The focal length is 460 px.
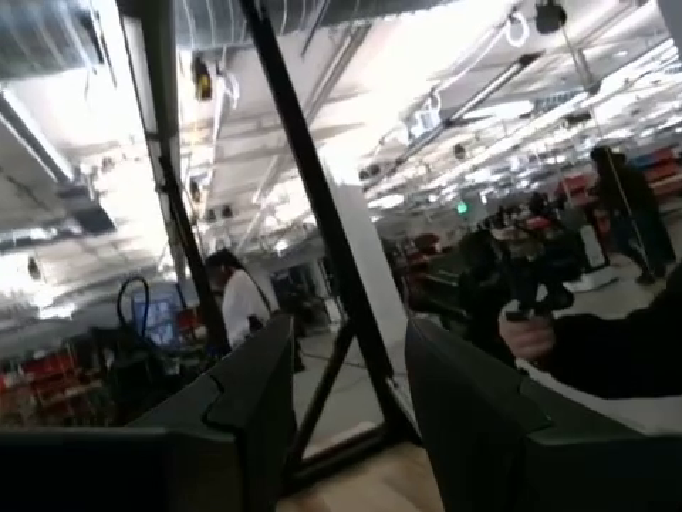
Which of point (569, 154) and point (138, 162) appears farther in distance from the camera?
point (569, 154)

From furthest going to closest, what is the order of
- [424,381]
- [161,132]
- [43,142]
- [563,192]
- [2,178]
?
[563,192] → [2,178] → [43,142] → [161,132] → [424,381]

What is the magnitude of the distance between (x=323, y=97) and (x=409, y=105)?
4.402 feet

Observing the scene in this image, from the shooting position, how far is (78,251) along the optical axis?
4.968 metres

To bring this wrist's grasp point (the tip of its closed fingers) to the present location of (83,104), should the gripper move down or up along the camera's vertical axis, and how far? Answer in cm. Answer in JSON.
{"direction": "up", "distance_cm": 121.5}

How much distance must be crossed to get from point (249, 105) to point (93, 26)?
2.069 m

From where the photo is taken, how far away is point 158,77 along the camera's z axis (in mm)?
2210

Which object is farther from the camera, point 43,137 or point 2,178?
point 2,178

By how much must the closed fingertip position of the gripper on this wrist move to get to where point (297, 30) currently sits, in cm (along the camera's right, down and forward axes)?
(-26.6, -136.3, 262.6)

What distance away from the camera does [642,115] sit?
18.491ft

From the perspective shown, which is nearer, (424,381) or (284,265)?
(424,381)

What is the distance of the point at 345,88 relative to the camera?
14.109ft

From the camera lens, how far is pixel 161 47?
199.8 centimetres

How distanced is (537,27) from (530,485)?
5229mm

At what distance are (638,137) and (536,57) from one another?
5.687 feet

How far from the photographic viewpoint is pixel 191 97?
11.972 feet

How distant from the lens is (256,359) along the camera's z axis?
82 millimetres

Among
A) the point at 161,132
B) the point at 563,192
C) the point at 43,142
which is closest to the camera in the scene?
the point at 161,132

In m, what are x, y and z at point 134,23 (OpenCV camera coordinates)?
(-0.852, -0.956, 1.843)

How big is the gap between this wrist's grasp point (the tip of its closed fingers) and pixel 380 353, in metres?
0.753

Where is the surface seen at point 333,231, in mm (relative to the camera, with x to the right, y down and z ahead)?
(-16, -45, 845)

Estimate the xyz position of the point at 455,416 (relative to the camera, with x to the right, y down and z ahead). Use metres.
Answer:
(0.020, 0.028, 0.080)

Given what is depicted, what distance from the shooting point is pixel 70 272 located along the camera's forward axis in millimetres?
4882

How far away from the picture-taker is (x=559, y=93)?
5646 mm

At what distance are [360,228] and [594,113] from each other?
3.349m

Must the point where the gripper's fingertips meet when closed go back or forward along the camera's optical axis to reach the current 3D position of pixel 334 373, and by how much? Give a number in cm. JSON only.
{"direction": "forward", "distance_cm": 70.4}

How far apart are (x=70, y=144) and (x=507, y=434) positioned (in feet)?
15.189
